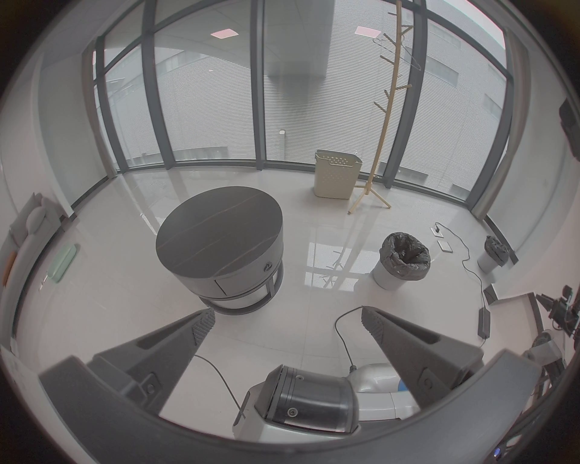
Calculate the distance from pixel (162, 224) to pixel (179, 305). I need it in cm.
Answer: About 41.3 centimeters.
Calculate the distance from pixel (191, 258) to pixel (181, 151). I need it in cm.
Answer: That's roughly 221.4 centimeters.
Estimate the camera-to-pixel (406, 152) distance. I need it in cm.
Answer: Roughly 136.0 centimeters from the viewpoint.
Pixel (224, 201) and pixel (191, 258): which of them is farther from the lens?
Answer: Pixel (224, 201) lies farther out.
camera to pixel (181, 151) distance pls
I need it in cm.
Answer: Maybe 181.1 centimeters.
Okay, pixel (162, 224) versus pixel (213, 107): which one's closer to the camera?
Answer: Pixel (162, 224), I think.
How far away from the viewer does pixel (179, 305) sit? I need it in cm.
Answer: I'd say 64.5 centimeters.
